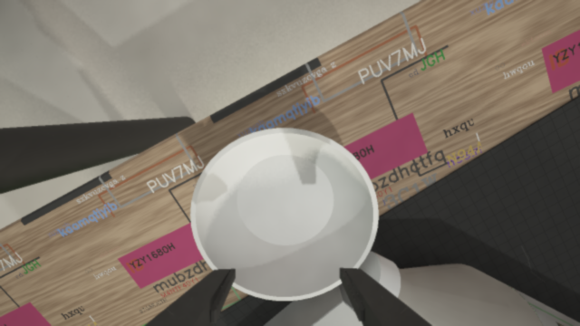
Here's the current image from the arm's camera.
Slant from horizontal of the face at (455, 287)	73 degrees
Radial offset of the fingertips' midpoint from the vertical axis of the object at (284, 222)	13 millimetres
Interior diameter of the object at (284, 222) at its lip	98 millimetres
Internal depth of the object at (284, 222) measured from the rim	28 millimetres
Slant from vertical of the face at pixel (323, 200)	90 degrees
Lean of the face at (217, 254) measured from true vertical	17 degrees
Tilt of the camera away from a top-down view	13 degrees
